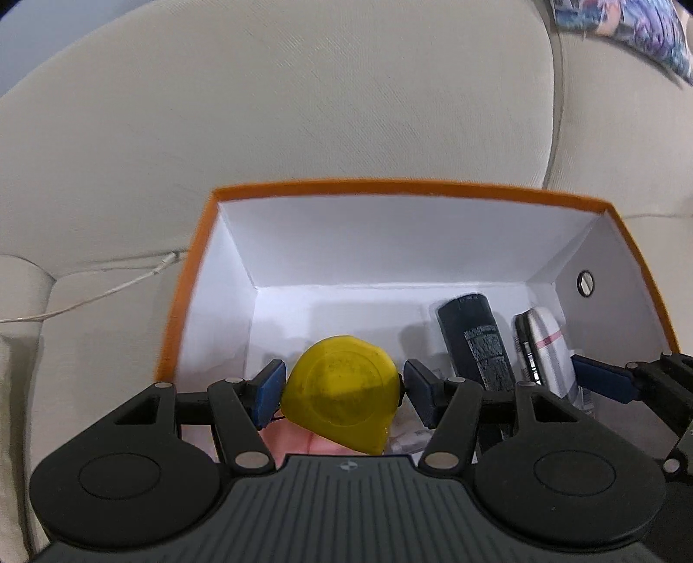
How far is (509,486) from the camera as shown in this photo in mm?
48

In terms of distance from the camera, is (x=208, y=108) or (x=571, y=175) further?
(x=571, y=175)

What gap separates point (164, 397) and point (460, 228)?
207 mm

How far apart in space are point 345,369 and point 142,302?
0.918 feet

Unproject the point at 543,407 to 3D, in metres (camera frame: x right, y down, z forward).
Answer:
(0.058, 0.035, 0.079)

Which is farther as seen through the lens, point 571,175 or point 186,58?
point 571,175

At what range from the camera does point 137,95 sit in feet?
0.765

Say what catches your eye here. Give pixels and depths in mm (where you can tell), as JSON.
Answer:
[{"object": "thin white cord", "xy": [108, 290]}, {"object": "orange box", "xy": [433, 191], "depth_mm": 191}, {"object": "black bottle", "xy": [474, 342], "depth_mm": 219}, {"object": "silver bottle", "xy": [546, 347]}, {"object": "yellow tape measure", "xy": [340, 390], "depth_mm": 129}, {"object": "pale sofa", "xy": [303, 108], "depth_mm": 270}]

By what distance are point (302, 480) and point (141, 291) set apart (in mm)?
341

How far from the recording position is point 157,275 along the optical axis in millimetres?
325

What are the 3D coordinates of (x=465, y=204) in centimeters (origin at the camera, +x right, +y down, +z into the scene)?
(7.7, -5.7, 19.8)

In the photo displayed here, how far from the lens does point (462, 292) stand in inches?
10.98

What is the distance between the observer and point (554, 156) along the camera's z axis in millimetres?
323

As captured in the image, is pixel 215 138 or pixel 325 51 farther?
pixel 215 138

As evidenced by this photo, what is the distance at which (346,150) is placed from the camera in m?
0.300

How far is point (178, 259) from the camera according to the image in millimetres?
340

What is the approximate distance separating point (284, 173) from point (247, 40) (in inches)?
5.76

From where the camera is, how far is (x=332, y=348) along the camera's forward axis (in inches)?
5.35
